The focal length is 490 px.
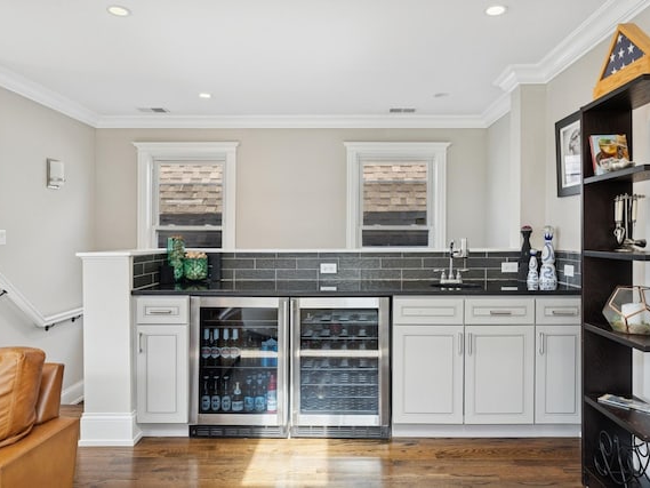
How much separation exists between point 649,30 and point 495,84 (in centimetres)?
153

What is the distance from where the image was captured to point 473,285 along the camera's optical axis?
3606 mm

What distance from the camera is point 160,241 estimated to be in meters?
5.31

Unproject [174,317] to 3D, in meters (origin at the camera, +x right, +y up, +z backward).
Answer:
(-0.96, -0.47, -3.14)

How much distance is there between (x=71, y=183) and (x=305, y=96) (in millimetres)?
2362

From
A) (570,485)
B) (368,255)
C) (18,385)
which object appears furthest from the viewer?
(368,255)

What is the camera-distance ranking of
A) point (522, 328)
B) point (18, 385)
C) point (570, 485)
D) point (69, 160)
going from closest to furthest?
point (18, 385), point (570, 485), point (522, 328), point (69, 160)

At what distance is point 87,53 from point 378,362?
2.82 meters

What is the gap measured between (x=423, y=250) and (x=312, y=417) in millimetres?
1425

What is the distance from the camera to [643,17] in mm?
2479

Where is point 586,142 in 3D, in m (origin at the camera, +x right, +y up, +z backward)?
(1.25, 0.48, -2.31)

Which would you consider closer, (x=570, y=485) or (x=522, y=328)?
(x=570, y=485)

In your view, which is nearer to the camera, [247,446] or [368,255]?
[247,446]

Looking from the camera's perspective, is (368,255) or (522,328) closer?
(522,328)

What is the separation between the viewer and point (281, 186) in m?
5.15

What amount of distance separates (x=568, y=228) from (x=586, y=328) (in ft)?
3.89

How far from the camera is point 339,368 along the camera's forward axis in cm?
319

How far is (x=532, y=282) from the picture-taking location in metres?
3.39

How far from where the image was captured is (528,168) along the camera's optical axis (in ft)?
12.0

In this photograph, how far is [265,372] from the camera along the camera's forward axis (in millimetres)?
3239

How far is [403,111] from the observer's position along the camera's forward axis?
15.7ft

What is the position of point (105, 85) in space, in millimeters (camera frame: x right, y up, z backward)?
(-1781, 1290, -4011)

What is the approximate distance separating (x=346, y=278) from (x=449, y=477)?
154 centimetres
